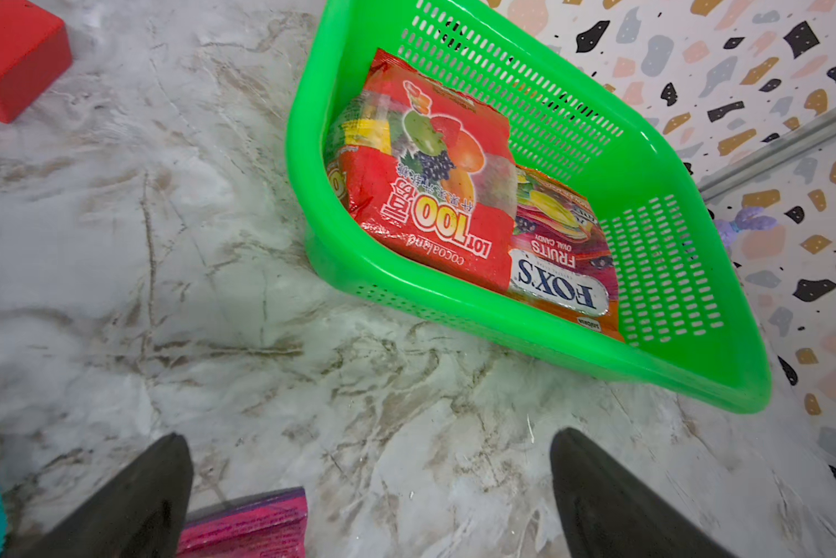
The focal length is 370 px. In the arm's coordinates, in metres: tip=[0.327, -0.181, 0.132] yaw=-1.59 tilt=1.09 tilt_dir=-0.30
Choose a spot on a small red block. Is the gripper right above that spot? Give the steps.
Small red block: at (1, 57)
Going straight down, the gripper lands at: (258, 466)
Error right in the image ≈ -0.159 m
Error up in the image ≈ 0.163 m
Image right, in the arm's axes = (cos(yaw), sin(yaw)) = (cos(-1.59), sin(-1.59)) = (-0.019, -1.000)
Image up, in the arm's axes = (-sin(yaw), cos(yaw)) = (1.000, -0.019)
Move = error right · image right + error up · image up = -0.159 · (-0.019, -1.000) + 0.163 · (1.000, -0.019) = (0.166, 0.156) m
Target = tip + move = (0.327, -0.181) + (0.166, 0.156) = (0.493, -0.025) m
Length of the move = √(0.166² + 0.156²) = 0.228 m
Lined up (within 0.02 m)? 0.228 ≥ 0.02, so no
